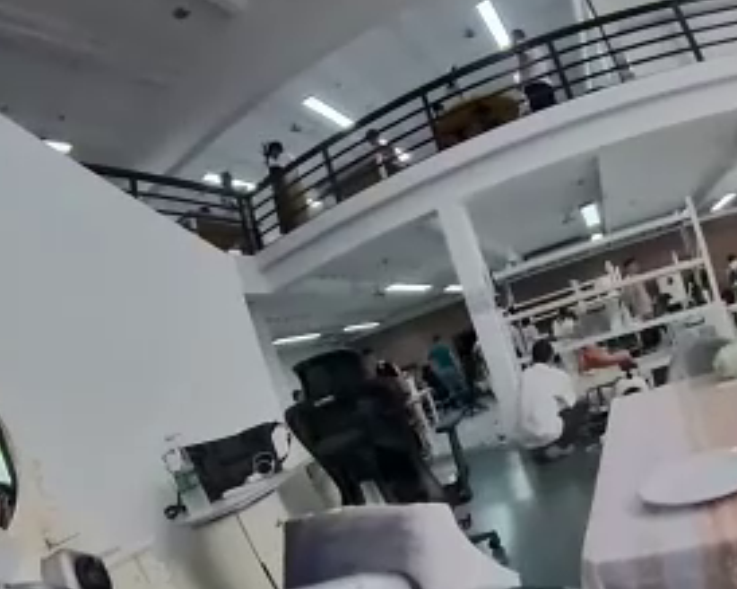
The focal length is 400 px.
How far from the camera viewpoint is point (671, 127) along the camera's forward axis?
8.927ft

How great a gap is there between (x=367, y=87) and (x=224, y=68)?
1579 mm

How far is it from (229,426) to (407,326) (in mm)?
3779

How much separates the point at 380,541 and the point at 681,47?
14.838 ft

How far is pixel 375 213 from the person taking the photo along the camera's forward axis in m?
4.03

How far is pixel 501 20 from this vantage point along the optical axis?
406.4cm

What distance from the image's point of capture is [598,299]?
307.4 centimetres

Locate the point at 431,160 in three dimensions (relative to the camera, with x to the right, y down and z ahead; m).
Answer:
(0.507, -1.206, 3.675)

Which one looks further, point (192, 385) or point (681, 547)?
point (192, 385)

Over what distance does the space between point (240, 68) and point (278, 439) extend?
4277 millimetres

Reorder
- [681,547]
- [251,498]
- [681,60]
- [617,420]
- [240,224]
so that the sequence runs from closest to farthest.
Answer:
[681,547]
[617,420]
[251,498]
[681,60]
[240,224]

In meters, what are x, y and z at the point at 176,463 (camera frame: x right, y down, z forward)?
(-0.786, 0.609, 1.572)

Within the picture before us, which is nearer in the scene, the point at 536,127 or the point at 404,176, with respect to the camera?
the point at 536,127

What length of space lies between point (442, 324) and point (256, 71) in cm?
371.4

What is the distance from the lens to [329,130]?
5422mm

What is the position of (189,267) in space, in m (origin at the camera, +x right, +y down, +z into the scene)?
(-0.985, -0.164, 2.391)

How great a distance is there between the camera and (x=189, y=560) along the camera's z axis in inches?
58.90

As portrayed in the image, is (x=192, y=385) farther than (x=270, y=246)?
No

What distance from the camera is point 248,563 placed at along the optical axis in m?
1.42

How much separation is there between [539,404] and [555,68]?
119.92 inches

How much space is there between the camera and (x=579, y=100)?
119.45 inches

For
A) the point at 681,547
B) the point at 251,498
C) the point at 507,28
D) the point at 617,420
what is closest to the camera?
the point at 681,547

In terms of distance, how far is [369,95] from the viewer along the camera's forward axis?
16.398ft
